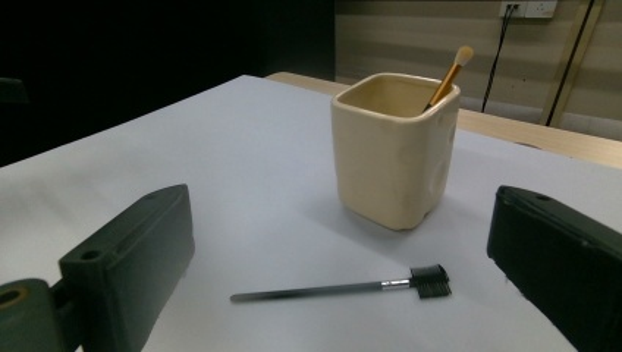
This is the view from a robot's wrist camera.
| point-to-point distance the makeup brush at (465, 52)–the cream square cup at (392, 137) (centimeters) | 9 |
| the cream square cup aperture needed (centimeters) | 10 |
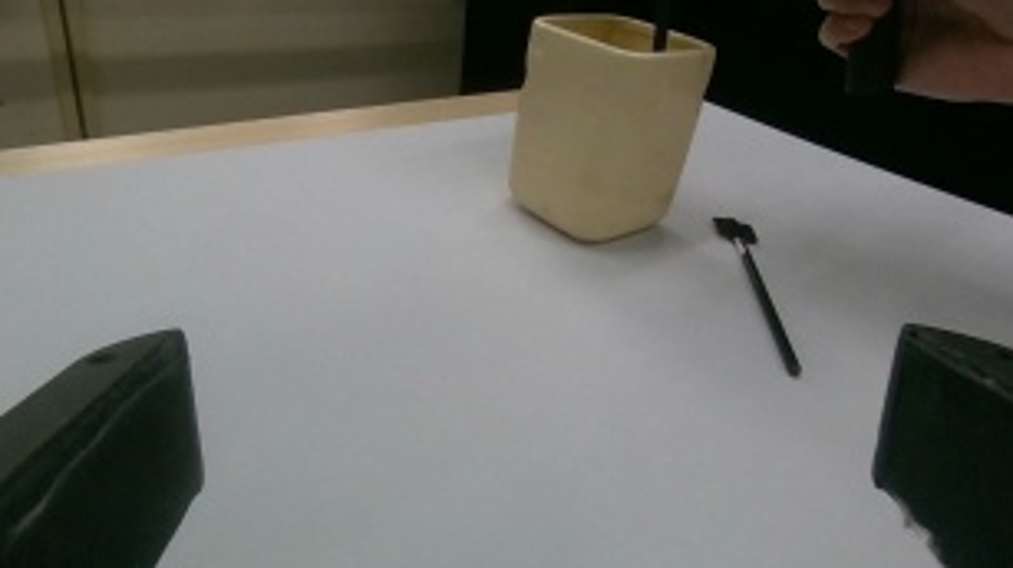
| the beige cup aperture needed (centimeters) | 10 |
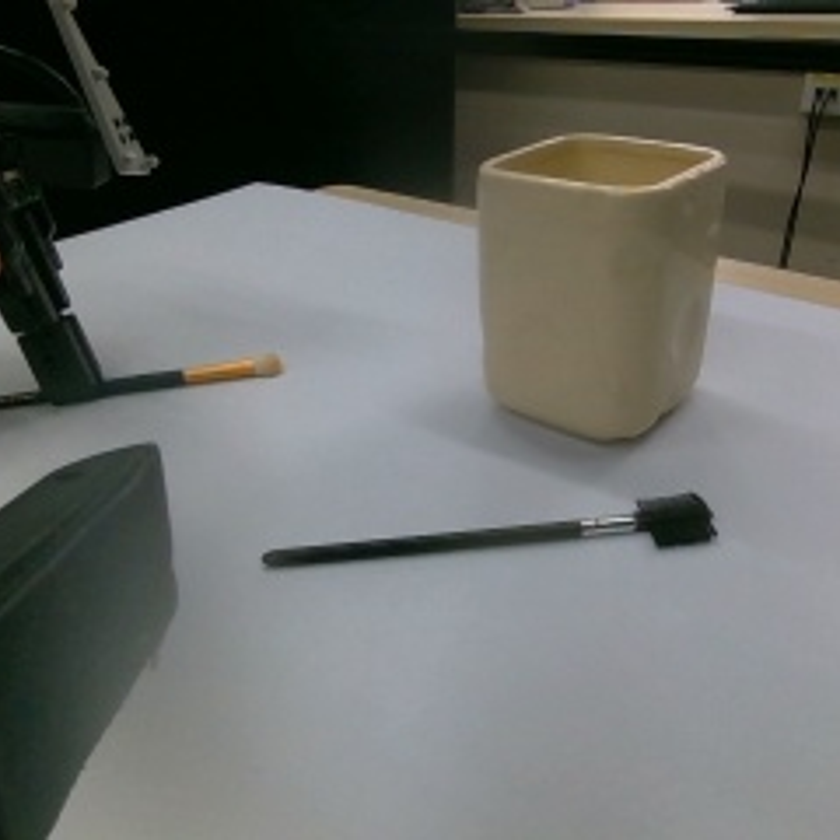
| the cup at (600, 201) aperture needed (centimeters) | 10 |
